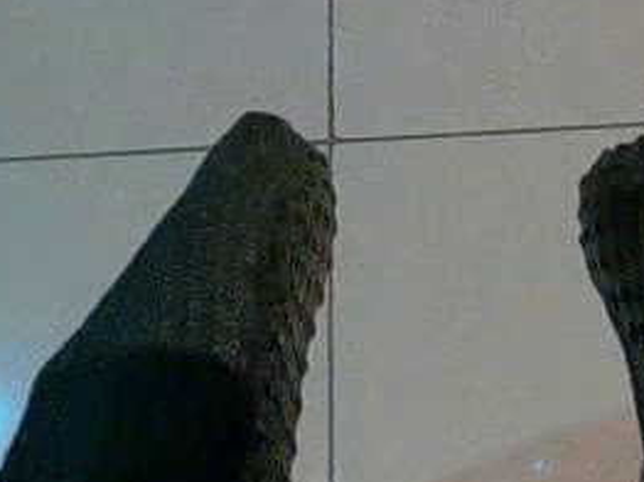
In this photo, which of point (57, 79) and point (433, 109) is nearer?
point (433, 109)

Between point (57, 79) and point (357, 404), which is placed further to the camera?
point (57, 79)

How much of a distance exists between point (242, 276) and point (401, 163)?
25.19 inches

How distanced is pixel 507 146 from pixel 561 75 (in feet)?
0.207

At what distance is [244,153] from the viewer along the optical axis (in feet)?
0.302

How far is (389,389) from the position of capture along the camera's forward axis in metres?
0.699

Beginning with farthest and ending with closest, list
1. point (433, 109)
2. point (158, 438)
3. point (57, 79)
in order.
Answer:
point (57, 79)
point (433, 109)
point (158, 438)

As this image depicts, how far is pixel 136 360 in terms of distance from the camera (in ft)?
0.220

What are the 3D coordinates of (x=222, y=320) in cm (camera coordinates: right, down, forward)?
(-0.7, 0.5, 7.0)

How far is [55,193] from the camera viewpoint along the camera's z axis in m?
0.797

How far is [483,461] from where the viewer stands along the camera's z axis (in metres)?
0.678

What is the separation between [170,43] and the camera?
77.6cm

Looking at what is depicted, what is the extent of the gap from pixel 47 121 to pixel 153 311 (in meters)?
0.771

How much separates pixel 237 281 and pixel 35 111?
0.778 meters

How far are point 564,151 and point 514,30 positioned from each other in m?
0.094

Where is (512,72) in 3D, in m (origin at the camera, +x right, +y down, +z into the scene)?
(0.135, -0.119, 0.688)

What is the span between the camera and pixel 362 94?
0.721 meters

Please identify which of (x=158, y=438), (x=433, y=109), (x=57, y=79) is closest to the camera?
(x=158, y=438)

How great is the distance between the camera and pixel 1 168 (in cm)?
81.5

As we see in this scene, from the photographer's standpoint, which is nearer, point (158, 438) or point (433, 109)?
point (158, 438)

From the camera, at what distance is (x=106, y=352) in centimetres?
6.8

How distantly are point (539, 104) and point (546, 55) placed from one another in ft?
0.118

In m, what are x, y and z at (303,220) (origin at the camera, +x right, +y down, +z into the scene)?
(-0.002, -0.002, 0.088)
